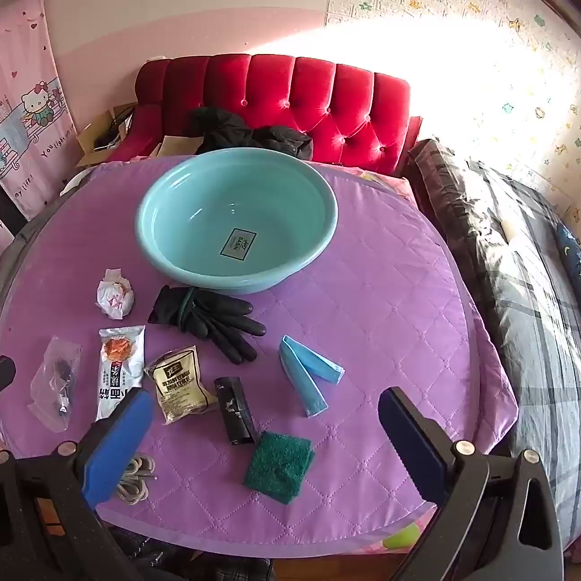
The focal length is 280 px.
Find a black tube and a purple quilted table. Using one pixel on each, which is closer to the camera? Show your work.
Black tube: pixel (235, 410), depth ≈ 28.6 cm
Purple quilted table: pixel (385, 313), depth ≈ 36.5 cm
Compare the depths: 28.6 < 36.5
Closer to the camera: black tube
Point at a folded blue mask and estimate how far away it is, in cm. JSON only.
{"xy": [306, 373], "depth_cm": 29.4}
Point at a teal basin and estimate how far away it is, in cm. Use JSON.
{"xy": [237, 225], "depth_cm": 43.5}
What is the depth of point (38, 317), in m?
0.346
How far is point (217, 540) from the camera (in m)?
0.236
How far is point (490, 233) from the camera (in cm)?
76.8
